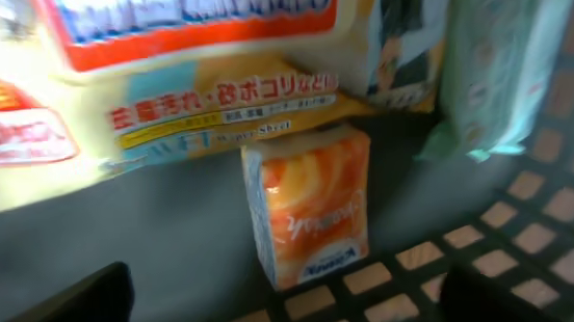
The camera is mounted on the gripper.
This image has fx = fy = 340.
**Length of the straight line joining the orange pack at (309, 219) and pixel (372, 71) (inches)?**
2.6

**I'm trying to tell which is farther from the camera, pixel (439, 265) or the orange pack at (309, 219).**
pixel (439, 265)

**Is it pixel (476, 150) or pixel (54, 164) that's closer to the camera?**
pixel (54, 164)

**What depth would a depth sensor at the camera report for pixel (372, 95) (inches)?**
5.4

